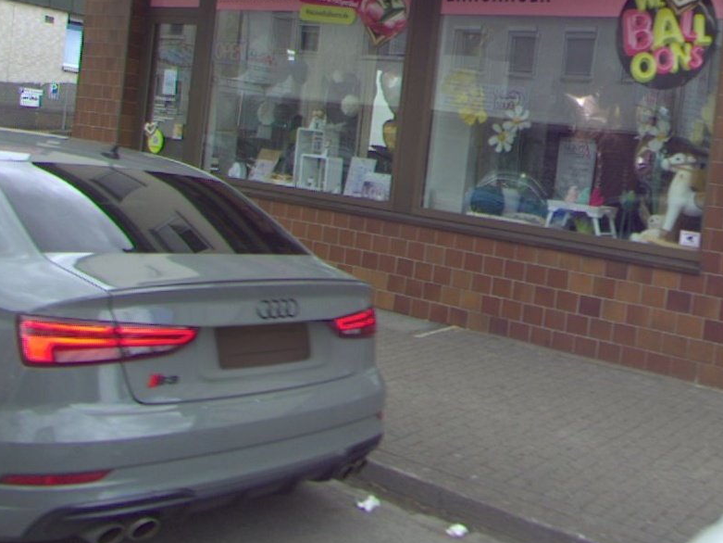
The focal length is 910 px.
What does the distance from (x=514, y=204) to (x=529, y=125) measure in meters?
0.70

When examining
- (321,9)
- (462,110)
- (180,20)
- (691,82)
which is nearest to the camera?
(691,82)

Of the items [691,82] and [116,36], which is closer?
[691,82]

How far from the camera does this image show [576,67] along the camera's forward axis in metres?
14.6

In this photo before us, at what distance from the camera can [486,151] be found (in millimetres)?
8327

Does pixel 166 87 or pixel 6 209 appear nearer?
pixel 6 209

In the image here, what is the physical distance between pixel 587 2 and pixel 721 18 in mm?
1126

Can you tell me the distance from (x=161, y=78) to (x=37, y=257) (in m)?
8.31

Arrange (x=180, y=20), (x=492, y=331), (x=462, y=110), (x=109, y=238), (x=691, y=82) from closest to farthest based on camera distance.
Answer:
(x=109, y=238)
(x=691, y=82)
(x=492, y=331)
(x=462, y=110)
(x=180, y=20)

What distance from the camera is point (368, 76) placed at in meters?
9.06

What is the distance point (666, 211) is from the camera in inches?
283

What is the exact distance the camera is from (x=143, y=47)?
34.6 feet

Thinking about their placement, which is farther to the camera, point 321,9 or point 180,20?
point 180,20

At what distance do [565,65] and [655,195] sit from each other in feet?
27.9

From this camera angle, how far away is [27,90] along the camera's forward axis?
21521 millimetres

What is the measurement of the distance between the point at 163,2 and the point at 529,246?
5.45 metres

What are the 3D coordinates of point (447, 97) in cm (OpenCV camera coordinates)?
(77, -150, 822)

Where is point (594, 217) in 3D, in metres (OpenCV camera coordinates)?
(1.78, -0.39, 6.84)

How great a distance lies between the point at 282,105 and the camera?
1239cm

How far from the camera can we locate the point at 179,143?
10026 millimetres

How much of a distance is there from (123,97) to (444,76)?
3982 mm

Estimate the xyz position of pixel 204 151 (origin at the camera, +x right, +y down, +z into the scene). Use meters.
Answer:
(-1.54, -1.19, 9.81)

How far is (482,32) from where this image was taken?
35.8 ft
